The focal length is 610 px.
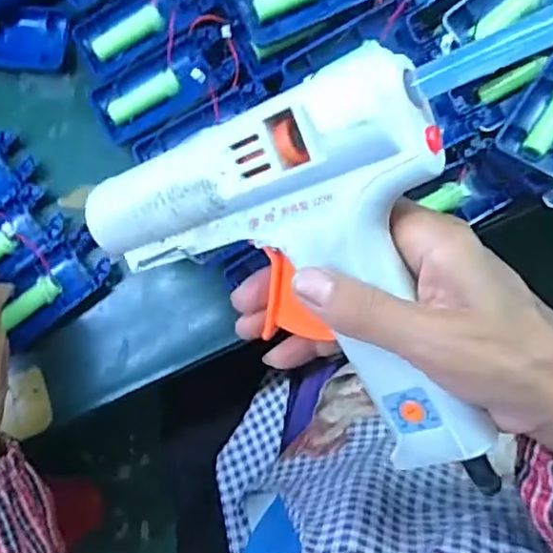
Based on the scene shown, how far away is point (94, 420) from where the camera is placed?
1.088m

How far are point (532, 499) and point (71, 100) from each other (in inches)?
14.41

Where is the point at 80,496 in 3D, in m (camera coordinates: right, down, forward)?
(-0.354, 0.397, 1.087)

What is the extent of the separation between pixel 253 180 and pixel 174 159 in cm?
4.1

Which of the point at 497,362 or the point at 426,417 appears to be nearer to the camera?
the point at 497,362

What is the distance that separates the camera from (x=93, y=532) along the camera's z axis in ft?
3.575

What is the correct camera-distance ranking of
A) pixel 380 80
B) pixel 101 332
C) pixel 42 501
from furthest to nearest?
pixel 101 332
pixel 42 501
pixel 380 80

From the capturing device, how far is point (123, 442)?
109.8 centimetres

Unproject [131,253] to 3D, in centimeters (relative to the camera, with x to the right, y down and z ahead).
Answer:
(-7.1, -1.1, 29.3)

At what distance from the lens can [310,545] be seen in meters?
0.316

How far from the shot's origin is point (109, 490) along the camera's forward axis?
3.590ft

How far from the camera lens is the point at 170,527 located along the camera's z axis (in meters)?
1.085

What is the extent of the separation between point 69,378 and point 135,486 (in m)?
0.768

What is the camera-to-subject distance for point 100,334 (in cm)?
40.6

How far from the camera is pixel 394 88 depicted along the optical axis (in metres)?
0.201

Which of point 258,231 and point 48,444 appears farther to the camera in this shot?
point 48,444

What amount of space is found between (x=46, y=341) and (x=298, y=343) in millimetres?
208

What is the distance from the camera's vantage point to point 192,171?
0.251 m

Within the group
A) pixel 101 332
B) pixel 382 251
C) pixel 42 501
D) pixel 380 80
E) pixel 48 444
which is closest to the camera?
pixel 380 80

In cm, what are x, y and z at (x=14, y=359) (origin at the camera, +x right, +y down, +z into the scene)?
(-17.5, 5.6, 40.2)

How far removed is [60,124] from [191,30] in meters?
0.112

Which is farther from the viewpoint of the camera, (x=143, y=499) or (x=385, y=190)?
(x=143, y=499)

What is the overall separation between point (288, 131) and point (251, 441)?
33.0 centimetres
